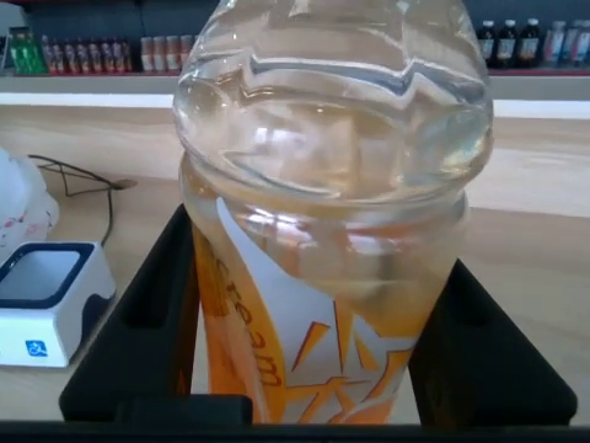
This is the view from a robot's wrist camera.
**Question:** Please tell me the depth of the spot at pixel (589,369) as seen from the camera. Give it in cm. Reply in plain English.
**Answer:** Maybe 33.4 cm.

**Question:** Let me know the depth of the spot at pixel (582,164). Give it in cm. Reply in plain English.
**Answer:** Maybe 48.6 cm.

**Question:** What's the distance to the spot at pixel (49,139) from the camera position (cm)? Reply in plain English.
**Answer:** 72.3 cm, roughly.

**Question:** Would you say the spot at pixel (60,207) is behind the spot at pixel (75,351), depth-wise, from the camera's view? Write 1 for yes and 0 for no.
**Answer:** 1

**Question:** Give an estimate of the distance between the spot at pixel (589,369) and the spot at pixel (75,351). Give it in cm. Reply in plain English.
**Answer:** Estimated: 43.4 cm.

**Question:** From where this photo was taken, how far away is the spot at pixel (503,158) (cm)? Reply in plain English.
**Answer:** Estimated at 50.9 cm.

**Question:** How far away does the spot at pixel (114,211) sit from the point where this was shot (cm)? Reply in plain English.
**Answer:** About 60.3 cm from the camera.

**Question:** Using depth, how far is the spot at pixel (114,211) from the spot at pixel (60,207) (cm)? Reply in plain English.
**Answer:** 10.1 cm or so.

